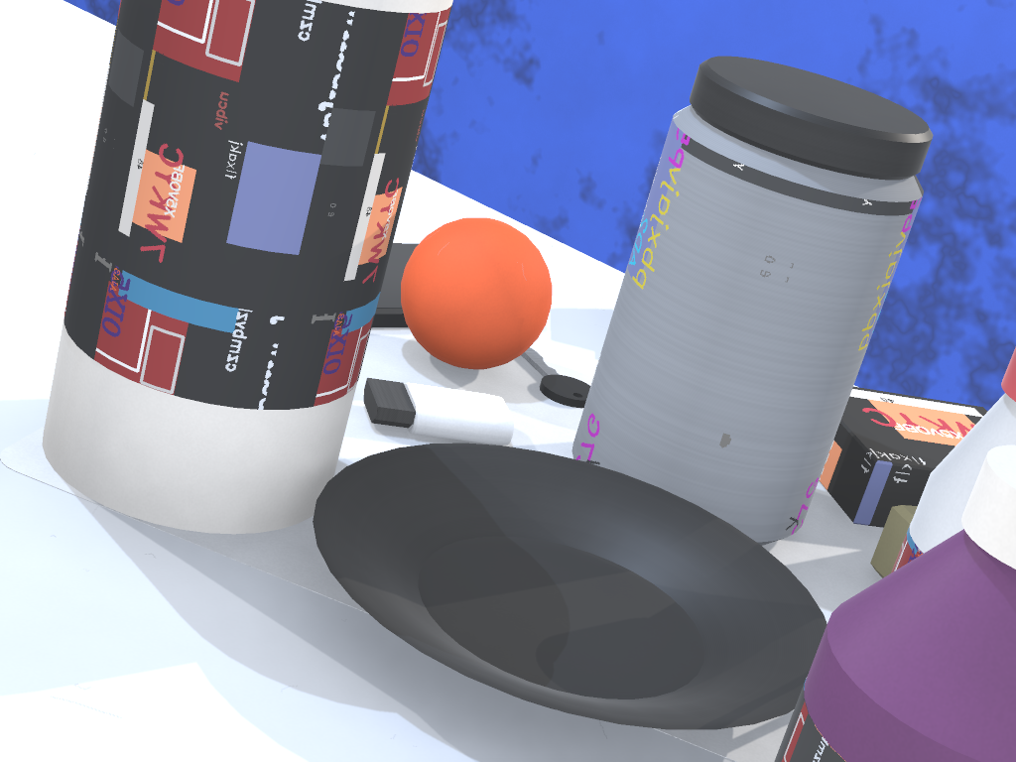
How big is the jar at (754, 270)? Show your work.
True size ≈ 14.6 cm
Opposite edges: (674, 493), (826, 76)
Size in the image = √((826 − 674)² + (493 − 76)²) = 444 px
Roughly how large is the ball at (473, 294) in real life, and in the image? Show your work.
True size ≈ 5.5 cm
Opposite edges: (422, 346), (529, 239)
Size in the image = √((529 − 422)² + (346 − 239)²) = 151 px
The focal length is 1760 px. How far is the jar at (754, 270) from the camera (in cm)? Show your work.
Depth = focal length × true size ÷ size in the image = 1760 × 14.6 ÷ 444 = 57.9 cm
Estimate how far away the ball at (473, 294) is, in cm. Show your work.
Depth = focal length × true size ÷ size in the image = 1760 × 5.5 ÷ 151 = 64.1 cm
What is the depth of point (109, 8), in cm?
146.4
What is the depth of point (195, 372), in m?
0.481
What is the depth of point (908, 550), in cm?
42.3
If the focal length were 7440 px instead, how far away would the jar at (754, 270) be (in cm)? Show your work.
Depth = focal length × true size ÷ size in the image = 7440 × 14.6 ÷ 444 = 244.6 cm
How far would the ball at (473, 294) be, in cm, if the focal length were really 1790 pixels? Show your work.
Depth = focal length × true size ÷ size in the image = 1790 × 5.5 ÷ 151 = 65.2 cm
